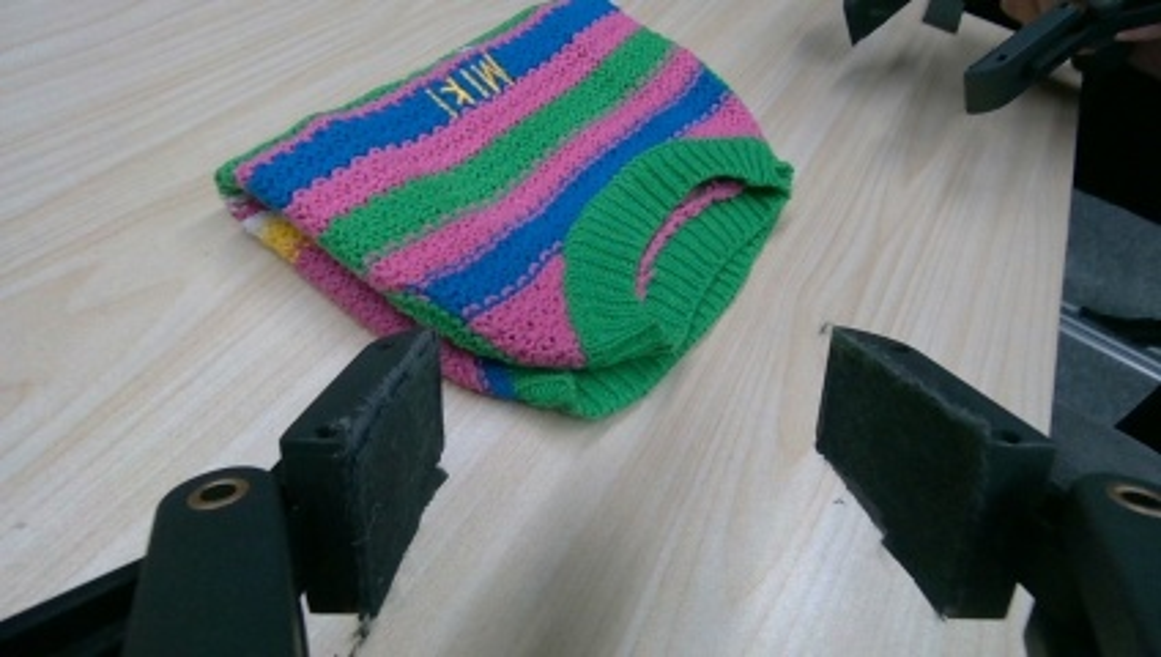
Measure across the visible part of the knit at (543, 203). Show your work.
Actual span ≈ 12.8 cm
Endpoints: (399, 82), (701, 336)
Span in pixels = √((701 − 399)² + (336 − 82)²) = 395 px
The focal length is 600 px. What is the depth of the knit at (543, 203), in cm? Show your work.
Distance = focal length × actual span ÷ span in pixels = 600 × 12.8 ÷ 395 = 19.4 cm
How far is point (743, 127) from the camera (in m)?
0.226
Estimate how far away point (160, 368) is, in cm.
15.1
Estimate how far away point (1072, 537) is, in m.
0.060
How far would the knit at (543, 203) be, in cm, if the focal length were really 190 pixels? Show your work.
Distance = focal length × actual span ÷ span in pixels = 190 × 12.8 ÷ 395 = 6.2 cm
